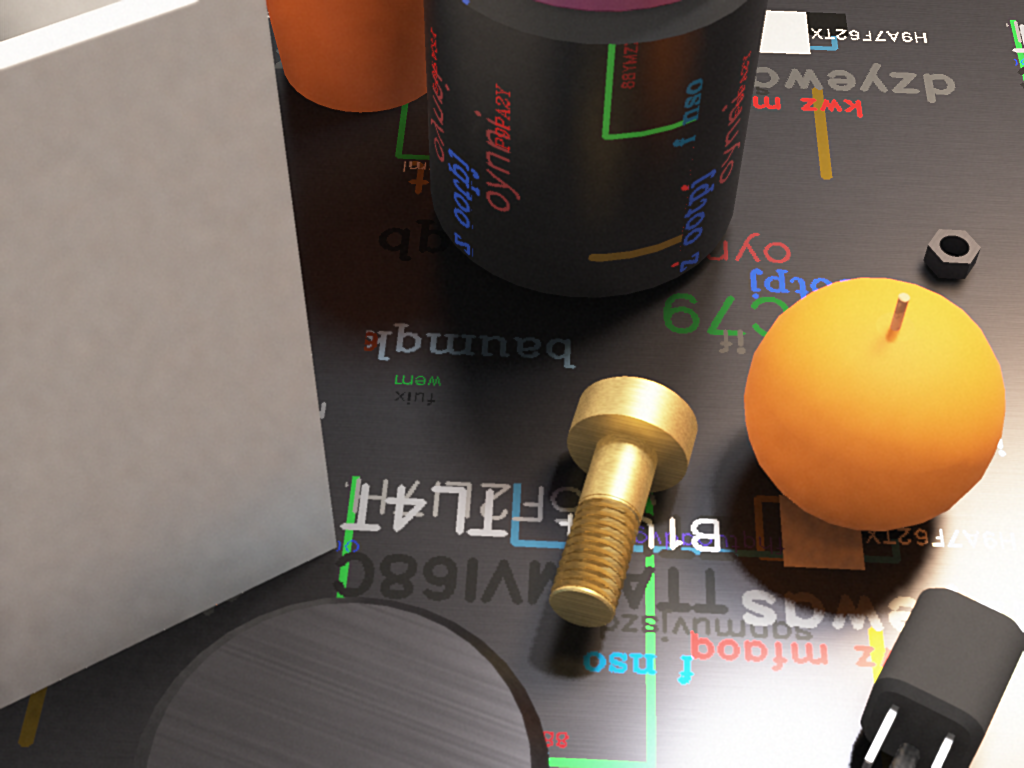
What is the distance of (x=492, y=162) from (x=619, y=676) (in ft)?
0.440

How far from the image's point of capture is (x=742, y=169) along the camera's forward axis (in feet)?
1.600

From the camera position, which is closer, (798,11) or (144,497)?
(144,497)

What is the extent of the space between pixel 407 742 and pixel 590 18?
0.169 m

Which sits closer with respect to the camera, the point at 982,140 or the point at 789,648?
the point at 789,648

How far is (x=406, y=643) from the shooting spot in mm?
345

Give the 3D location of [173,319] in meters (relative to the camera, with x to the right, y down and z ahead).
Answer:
(-0.065, -0.012, 0.315)

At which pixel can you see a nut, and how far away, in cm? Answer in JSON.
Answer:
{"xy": [955, 246], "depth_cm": 46.5}

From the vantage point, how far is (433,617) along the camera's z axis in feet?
1.152

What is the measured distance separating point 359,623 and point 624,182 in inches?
5.35

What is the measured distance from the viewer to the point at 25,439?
316mm

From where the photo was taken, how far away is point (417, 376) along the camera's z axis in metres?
0.436

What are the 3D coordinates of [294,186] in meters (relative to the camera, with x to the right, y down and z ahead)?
(-0.064, -0.058, 0.481)

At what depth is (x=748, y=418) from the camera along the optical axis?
1.291ft

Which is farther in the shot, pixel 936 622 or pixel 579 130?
pixel 579 130

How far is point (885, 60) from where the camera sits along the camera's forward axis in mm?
520

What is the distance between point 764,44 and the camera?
0.524 metres

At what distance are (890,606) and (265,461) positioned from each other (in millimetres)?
153
